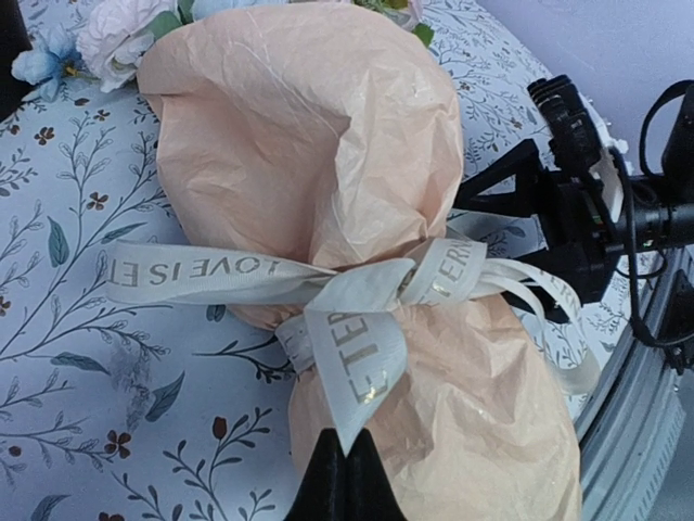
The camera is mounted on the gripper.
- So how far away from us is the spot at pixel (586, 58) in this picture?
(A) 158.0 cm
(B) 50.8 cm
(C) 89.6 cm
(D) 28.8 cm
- (B) 50.8 cm
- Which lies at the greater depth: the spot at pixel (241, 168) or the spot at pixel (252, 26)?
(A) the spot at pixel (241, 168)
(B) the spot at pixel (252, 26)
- (A) the spot at pixel (241, 168)
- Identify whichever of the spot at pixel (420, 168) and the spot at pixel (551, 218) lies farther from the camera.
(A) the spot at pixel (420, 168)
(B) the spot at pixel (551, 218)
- (B) the spot at pixel (551, 218)
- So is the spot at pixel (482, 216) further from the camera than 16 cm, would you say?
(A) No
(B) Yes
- (B) Yes
